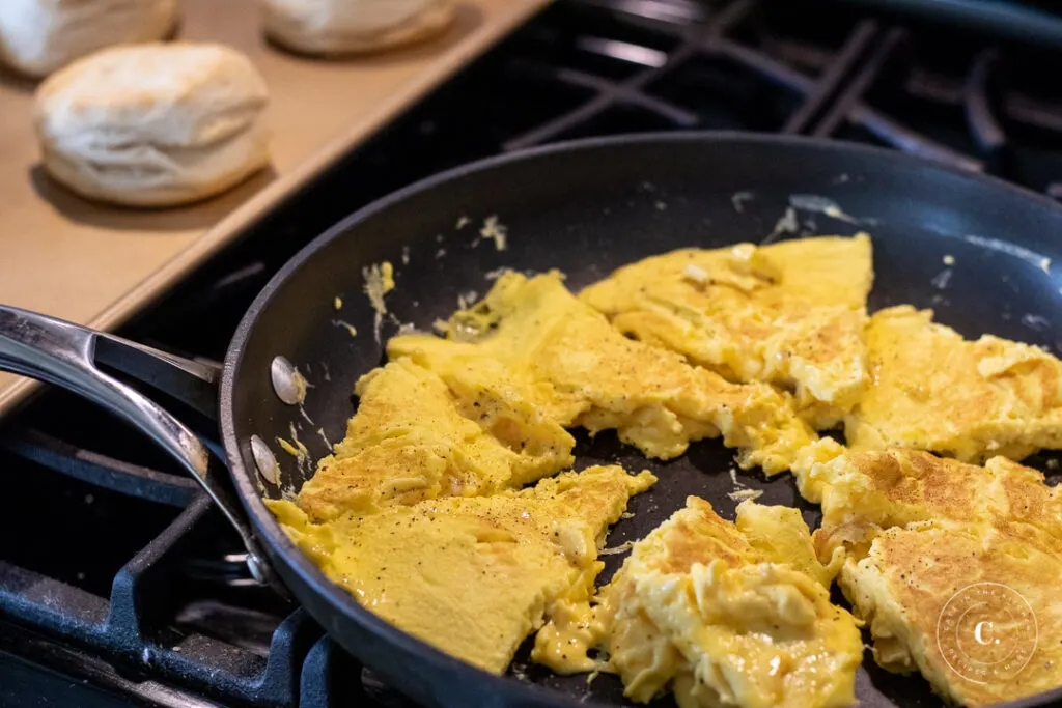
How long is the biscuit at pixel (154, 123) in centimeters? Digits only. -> 7.2
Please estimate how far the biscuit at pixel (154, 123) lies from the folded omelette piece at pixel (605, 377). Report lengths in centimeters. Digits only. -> 16.9
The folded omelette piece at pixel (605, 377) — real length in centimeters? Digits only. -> 12.3
